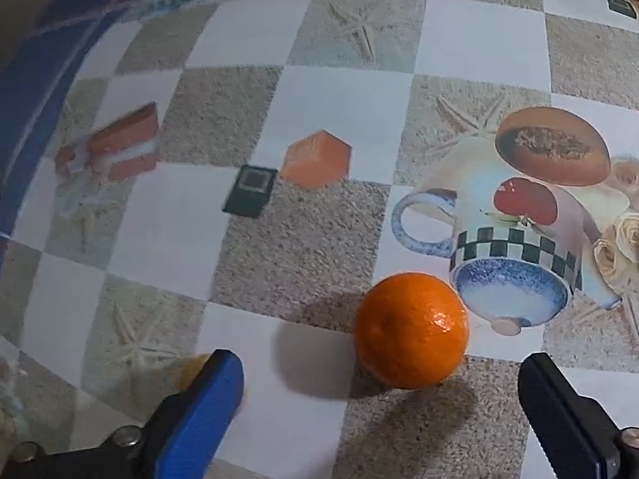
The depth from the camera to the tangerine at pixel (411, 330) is 11.2 centimeters.
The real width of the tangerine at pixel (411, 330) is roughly 3.5 centimeters.
